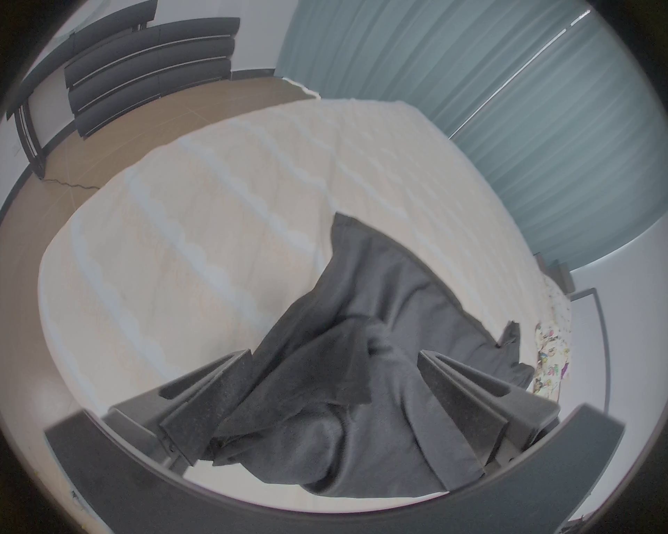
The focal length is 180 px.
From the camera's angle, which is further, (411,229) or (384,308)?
(411,229)

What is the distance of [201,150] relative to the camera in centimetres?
15.0

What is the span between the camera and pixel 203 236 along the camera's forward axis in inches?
5.18

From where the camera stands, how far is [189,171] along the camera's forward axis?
0.139 metres

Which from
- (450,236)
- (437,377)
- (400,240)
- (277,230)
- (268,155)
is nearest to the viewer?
(437,377)

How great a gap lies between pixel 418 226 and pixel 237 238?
248 millimetres

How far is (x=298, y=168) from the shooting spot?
0.203 meters

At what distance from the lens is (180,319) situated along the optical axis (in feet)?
0.344

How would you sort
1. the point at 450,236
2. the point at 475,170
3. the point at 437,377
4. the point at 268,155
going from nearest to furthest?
1. the point at 437,377
2. the point at 268,155
3. the point at 450,236
4. the point at 475,170

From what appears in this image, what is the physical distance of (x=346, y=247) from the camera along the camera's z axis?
0.182m

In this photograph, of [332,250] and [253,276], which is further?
[332,250]

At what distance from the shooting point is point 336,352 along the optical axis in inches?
5.36

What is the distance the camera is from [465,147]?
3.141ft

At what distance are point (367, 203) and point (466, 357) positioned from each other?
0.253 m

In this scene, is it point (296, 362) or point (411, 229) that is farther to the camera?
point (411, 229)

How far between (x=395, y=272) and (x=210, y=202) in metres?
0.199

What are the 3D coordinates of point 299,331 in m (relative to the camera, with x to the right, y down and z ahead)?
(-0.026, 0.050, 0.134)

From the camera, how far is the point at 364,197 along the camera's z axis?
0.771 feet

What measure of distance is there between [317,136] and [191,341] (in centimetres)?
30.4

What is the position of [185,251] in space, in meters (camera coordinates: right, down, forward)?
(-0.120, -0.012, 0.121)

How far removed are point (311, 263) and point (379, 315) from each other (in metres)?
0.082

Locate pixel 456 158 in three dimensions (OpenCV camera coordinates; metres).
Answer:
(0.547, -0.482, 0.629)

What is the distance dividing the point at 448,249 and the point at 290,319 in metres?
0.278
